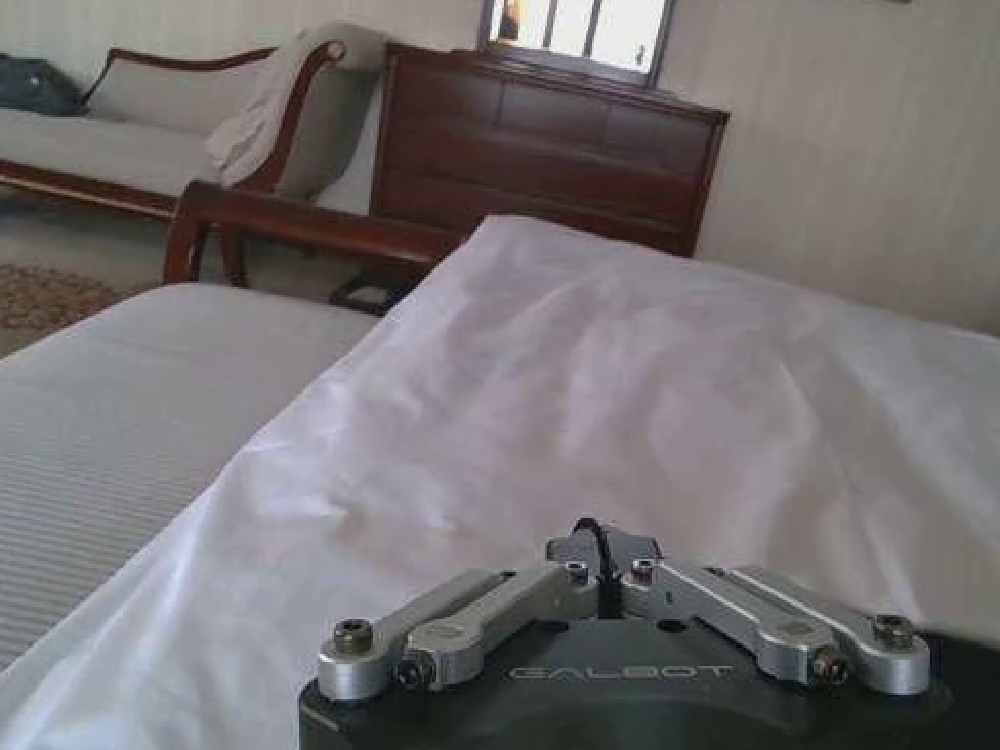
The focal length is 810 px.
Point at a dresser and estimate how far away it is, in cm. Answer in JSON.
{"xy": [488, 134], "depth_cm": 274.7}
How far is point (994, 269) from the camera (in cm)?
326.4
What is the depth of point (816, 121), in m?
3.13
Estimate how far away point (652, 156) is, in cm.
274.8
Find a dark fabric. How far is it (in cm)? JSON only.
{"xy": [9, 82], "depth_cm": 287.5}
